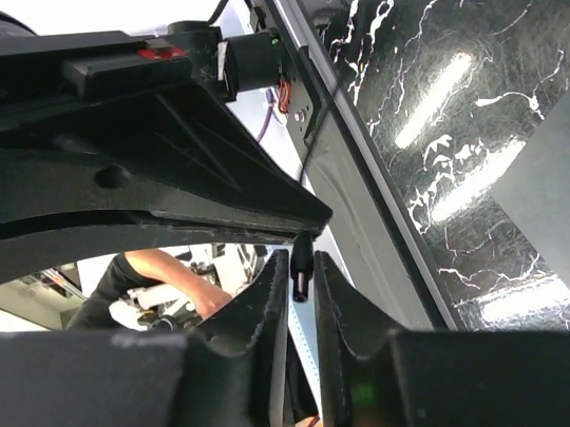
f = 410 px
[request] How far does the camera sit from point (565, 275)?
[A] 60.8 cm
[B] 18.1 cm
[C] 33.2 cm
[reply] B
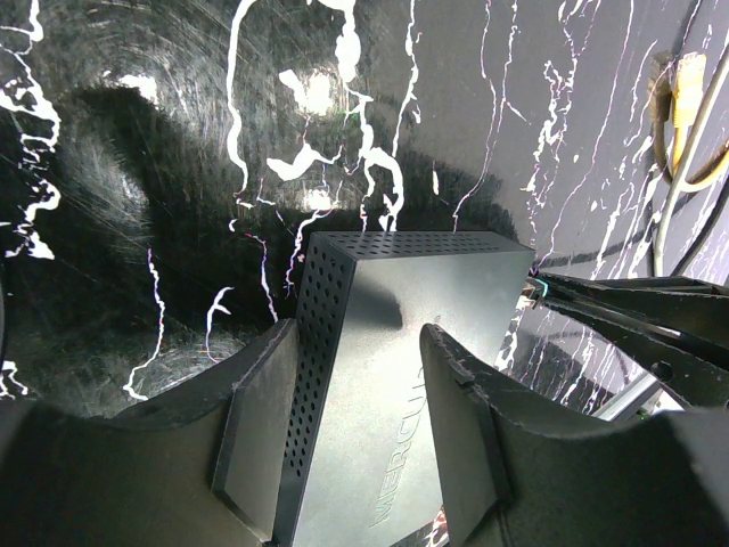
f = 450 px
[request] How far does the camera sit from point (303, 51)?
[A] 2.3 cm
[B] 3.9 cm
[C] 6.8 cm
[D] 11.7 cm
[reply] D
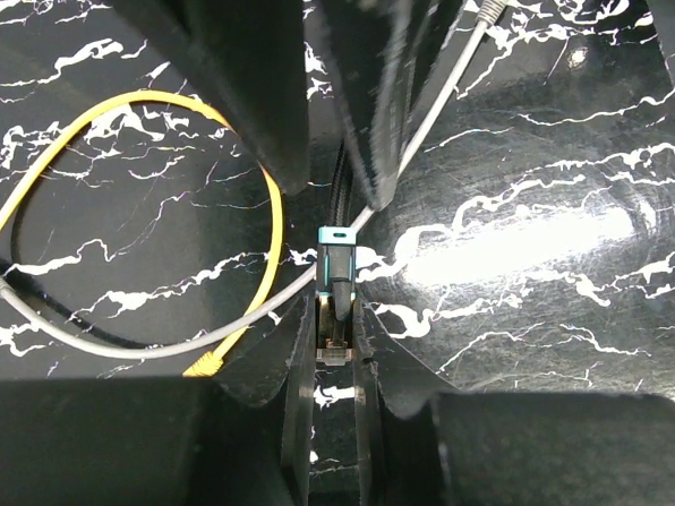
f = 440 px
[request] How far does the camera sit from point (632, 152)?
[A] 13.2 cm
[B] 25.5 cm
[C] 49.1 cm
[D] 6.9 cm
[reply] B
